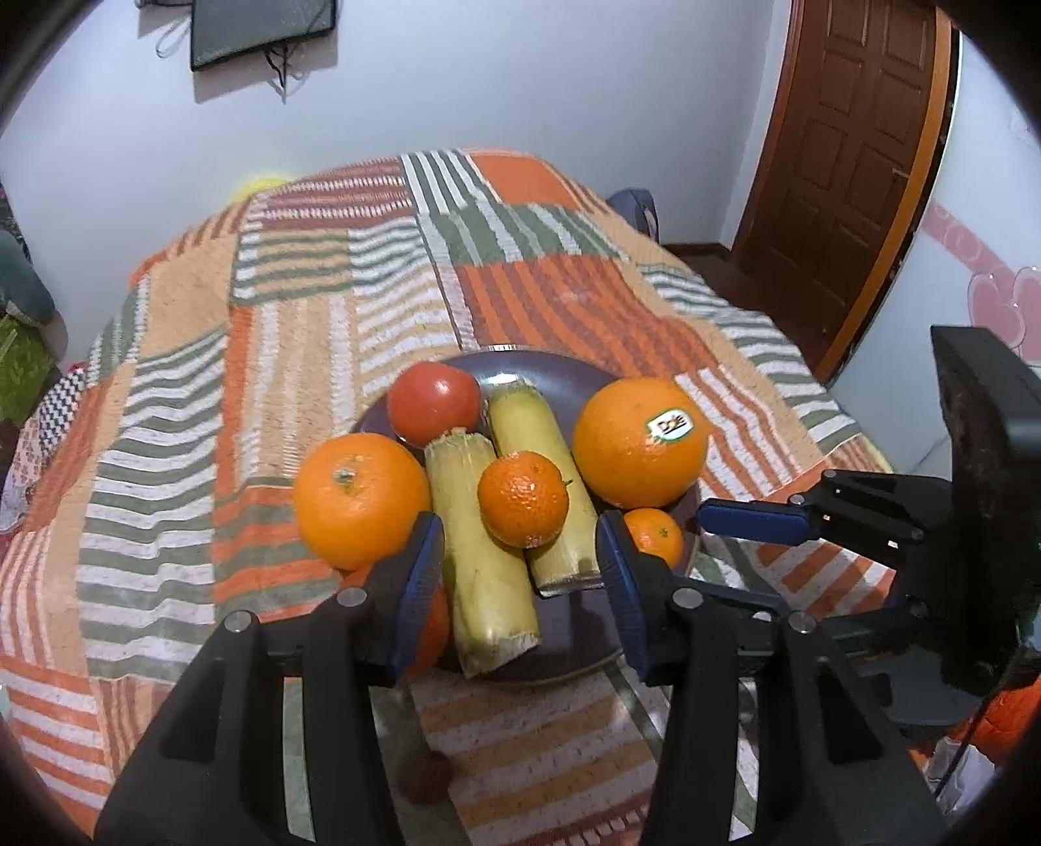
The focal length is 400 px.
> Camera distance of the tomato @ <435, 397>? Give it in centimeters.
19.3 cm
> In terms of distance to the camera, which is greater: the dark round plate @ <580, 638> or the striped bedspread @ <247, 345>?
the striped bedspread
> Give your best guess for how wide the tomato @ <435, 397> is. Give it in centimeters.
4.9 cm
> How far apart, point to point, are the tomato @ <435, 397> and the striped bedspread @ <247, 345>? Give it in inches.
7.9 in
